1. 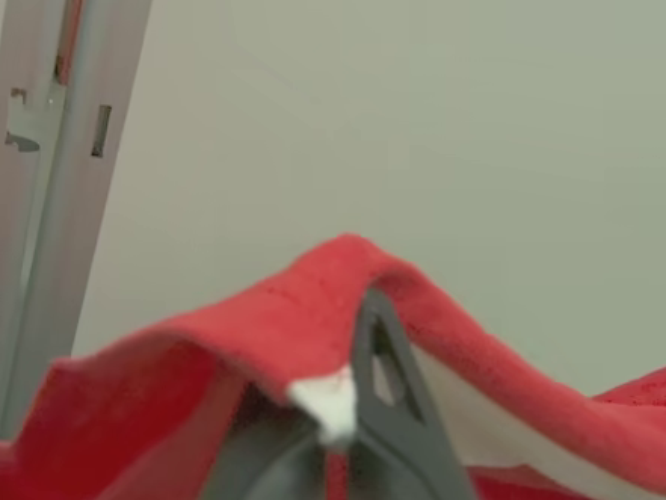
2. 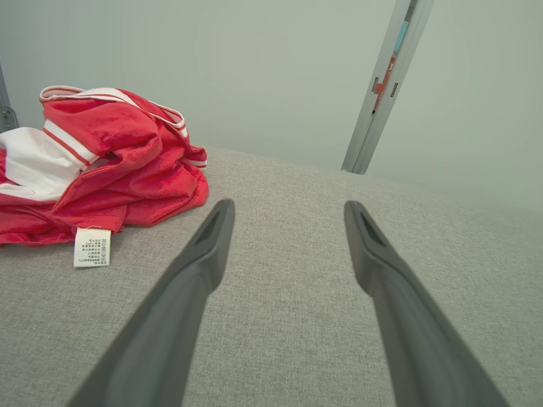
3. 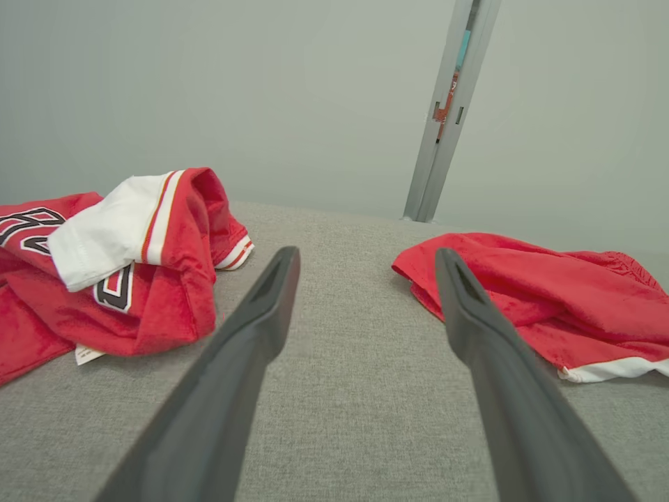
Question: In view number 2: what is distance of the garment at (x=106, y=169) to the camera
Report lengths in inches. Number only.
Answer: 8.9

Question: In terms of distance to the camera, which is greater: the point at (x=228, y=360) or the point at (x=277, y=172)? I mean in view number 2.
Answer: point at (x=277, y=172)

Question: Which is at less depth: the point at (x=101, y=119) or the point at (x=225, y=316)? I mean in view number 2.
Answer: point at (x=225, y=316)

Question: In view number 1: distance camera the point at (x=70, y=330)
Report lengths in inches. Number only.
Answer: 20.6

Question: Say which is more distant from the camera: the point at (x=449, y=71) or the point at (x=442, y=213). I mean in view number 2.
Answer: point at (x=449, y=71)

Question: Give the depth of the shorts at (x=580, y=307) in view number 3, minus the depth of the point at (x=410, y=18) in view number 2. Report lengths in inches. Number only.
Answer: -12.9

